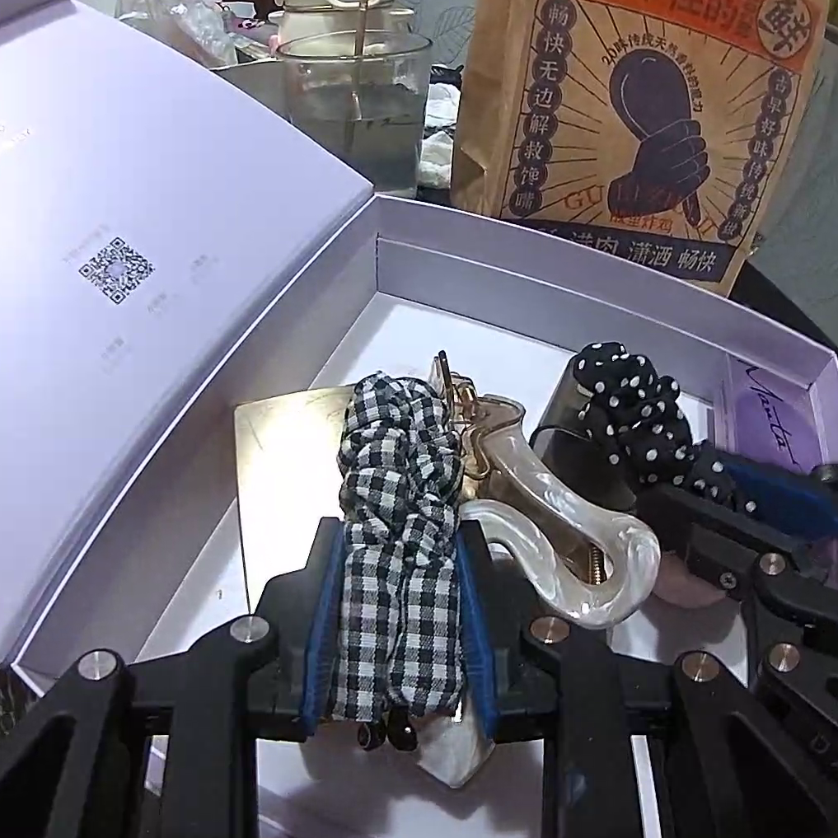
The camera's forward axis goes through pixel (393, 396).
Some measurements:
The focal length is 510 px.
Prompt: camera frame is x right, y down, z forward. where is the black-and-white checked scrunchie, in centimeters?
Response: [0.0, 1.6, 11.7]

